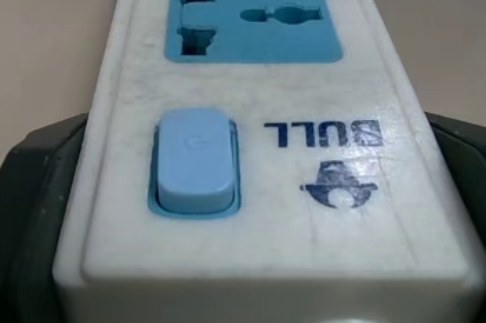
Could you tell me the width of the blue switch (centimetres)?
The estimated width of the blue switch is 1.1cm.
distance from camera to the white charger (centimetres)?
The distance between the lens and the white charger is 7.0cm.
